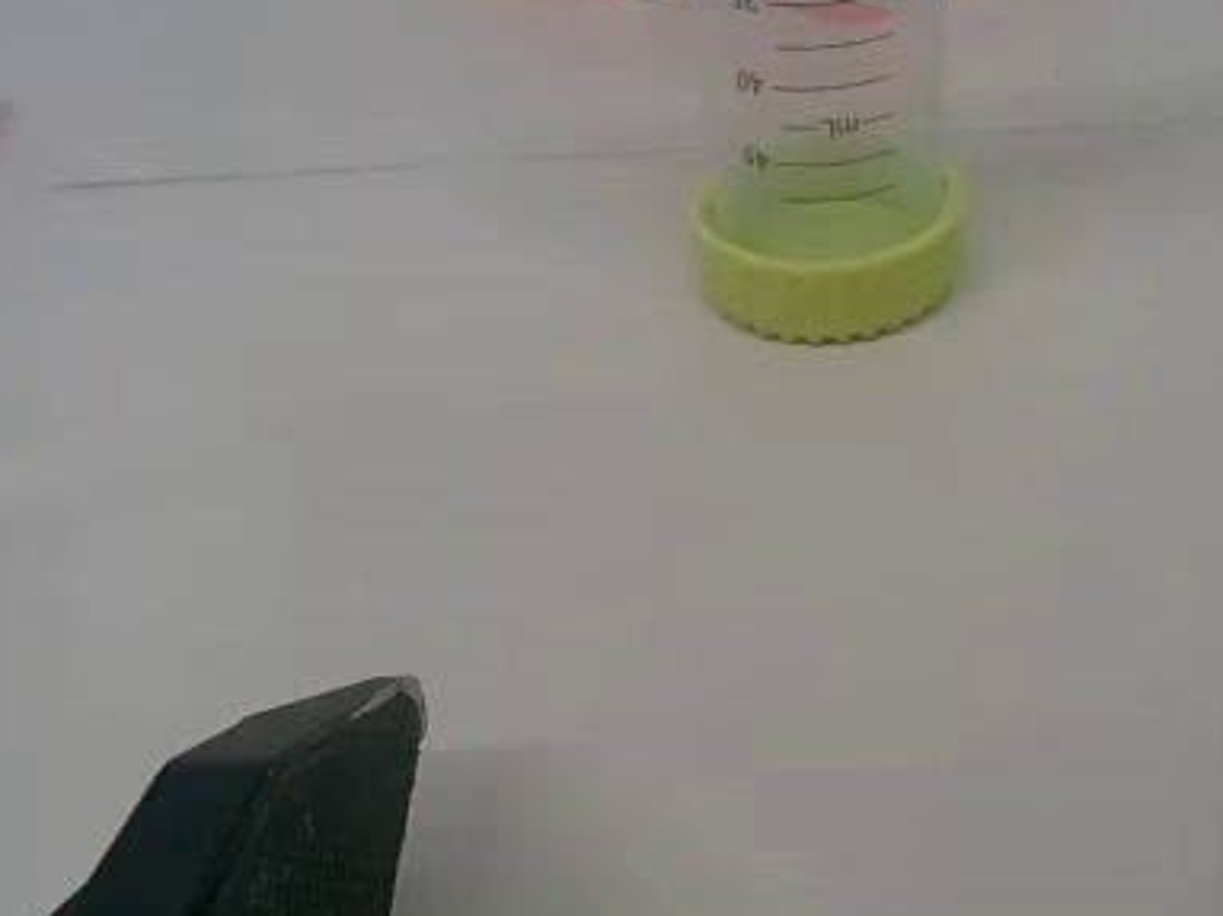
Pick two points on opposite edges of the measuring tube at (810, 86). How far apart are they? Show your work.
Physical span: about 3.0 cm
Edge pixels: (703, 89), (939, 83)
Span in pixels = sqrt((939 - 703)^2 + (89 - 83)^2) = 236 px
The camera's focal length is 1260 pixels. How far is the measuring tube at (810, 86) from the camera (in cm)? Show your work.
Distance = focal length * physical span / span in pixels = 1260 * 3.0 / 236 = 16.0 cm
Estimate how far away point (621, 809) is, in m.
0.109
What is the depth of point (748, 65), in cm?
15.4
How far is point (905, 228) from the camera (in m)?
0.167
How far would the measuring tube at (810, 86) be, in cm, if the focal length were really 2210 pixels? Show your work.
Distance = focal length * physical span / span in pixels = 2210 * 3.0 / 236 = 28.1 cm
